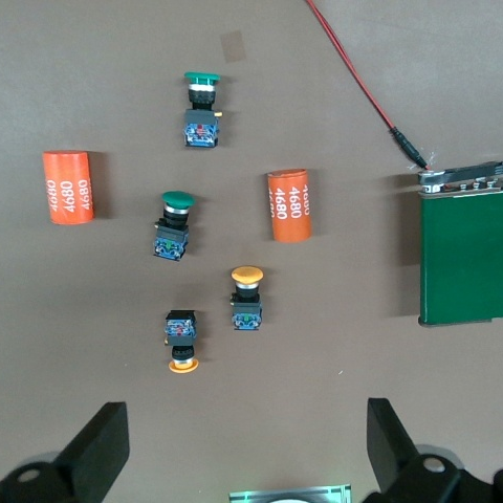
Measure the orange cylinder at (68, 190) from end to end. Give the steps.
Actual size ≈ 8.0 cm
Edges: (65, 151), (72, 223)
Size in the image = √((72 − 65)² + (223 − 151)²) = 72 px
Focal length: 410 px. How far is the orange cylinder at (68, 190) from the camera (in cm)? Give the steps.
Distance from the camera = focal length × actual size ÷ size in the image = 410 × 8.0 ÷ 72 = 45.6 cm
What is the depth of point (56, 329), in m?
0.554
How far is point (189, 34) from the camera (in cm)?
44.2
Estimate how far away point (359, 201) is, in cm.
49.8
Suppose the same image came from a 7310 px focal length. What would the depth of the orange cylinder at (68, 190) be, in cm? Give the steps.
Distance from the camera = focal length × actual size ÷ size in the image = 7310 × 8.0 ÷ 72 = 812.2 cm
